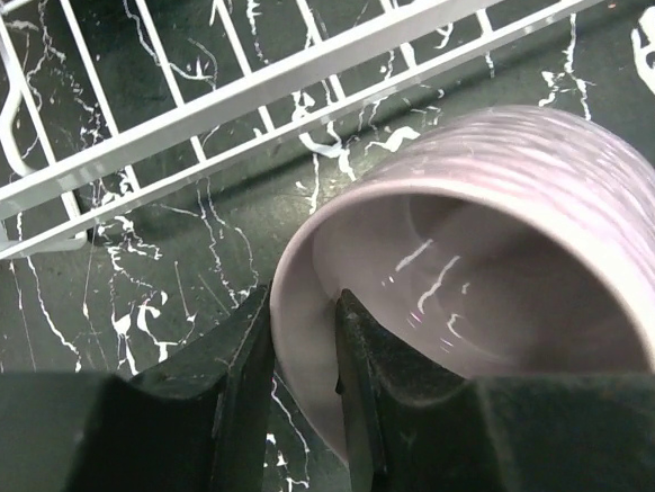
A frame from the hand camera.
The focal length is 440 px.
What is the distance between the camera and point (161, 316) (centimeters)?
~20.2 cm.
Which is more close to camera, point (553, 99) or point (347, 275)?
Point (347, 275).
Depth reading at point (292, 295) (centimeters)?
~12.4 cm.
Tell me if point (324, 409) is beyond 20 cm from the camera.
Nope.
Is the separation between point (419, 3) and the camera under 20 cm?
Yep.
